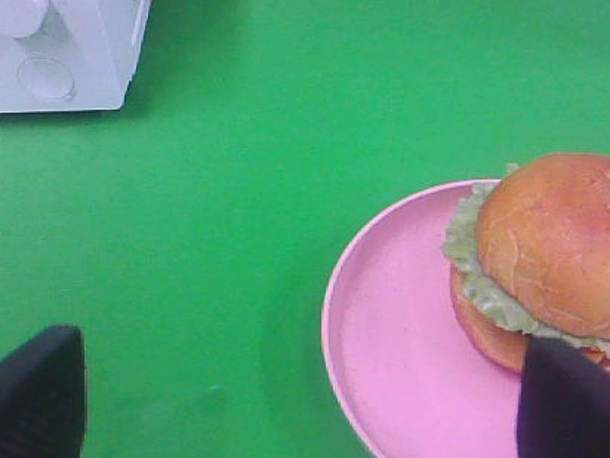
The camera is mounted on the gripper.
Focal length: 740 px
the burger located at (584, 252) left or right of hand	right
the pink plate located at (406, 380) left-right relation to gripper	right
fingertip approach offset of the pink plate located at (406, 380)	21.4 cm
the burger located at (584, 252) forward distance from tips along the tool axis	18.7 cm
